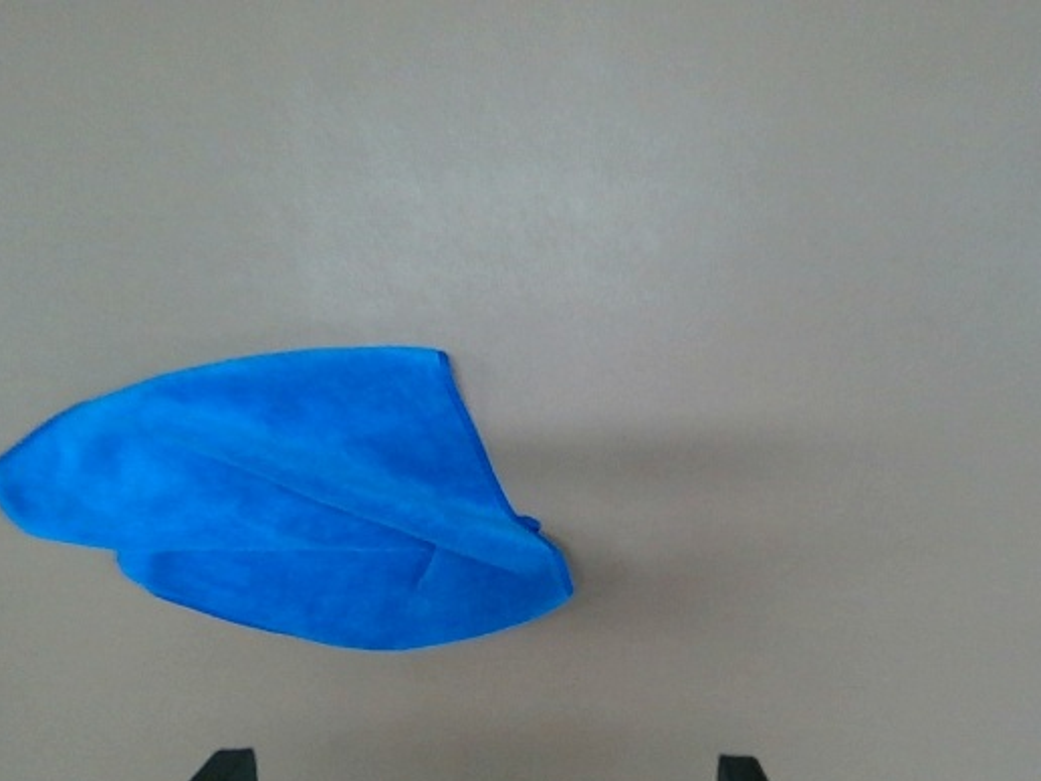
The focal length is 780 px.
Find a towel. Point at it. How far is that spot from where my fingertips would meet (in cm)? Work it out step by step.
Where the fingertips would meet: at (494, 771), depth ≈ 16.4 cm
Towel: at (301, 493), depth ≈ 46.3 cm
Ahead = object depth − fingertip depth = 46.3 − 16.4 = 29.9 cm
Right of the fingertips ≈ -13.4 cm
Down from the fingertips ≈ -5.6 cm
Straight-line distance = √(ahead² + right² + down²) = √(29.9² + (-13.4)² + (-5.6)²) = 33.2 cm
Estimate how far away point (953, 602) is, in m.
0.498
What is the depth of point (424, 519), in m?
0.461
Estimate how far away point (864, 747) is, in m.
0.518
